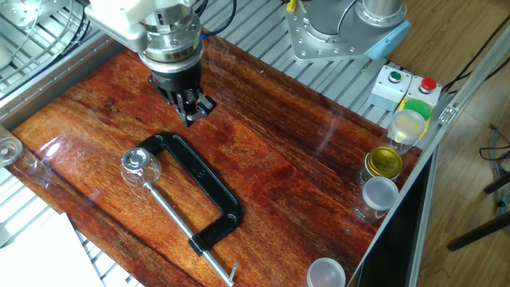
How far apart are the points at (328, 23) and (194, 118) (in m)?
0.526
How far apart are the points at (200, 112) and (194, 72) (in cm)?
7.2
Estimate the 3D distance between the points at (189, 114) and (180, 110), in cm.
1.8
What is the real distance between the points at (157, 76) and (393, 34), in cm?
57.8
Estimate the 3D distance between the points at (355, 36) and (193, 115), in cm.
50.6
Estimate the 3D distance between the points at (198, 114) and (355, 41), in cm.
51.1
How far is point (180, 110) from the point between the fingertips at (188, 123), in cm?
4.5
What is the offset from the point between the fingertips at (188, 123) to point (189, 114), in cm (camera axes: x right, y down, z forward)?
0.9, -1.3, -4.5
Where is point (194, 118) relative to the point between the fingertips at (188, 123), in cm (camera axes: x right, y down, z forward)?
1.9, -0.6, -5.6
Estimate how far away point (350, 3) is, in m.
0.891
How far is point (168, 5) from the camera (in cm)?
42.4
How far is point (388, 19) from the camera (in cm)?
81.8
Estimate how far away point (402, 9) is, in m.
0.808
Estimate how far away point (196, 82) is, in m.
0.538
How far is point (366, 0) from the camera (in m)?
0.805
